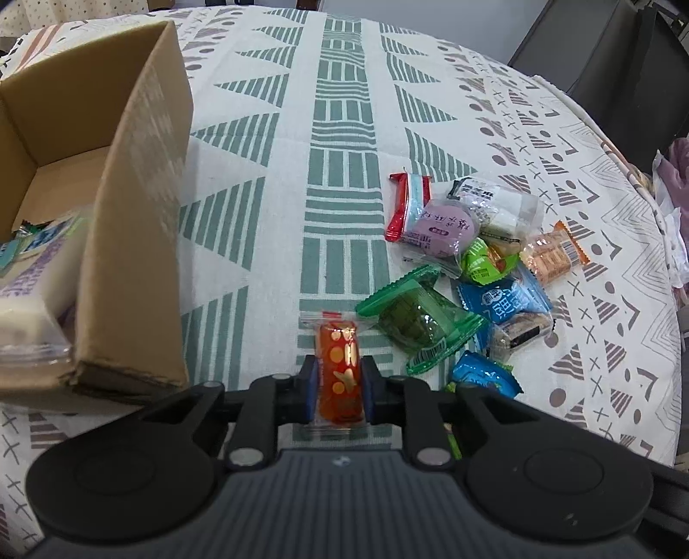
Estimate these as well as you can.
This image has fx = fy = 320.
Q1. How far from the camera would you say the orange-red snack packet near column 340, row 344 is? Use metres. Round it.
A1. 0.14 metres

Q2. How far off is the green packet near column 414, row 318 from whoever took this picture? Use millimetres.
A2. 160 millimetres

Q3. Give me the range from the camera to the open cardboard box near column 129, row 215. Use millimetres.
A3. 89 millimetres

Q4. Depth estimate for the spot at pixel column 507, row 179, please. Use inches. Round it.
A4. 11 inches

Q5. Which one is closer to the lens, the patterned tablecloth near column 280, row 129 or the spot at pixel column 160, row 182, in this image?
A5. the spot at pixel column 160, row 182

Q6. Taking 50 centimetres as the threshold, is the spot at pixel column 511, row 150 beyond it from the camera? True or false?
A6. false

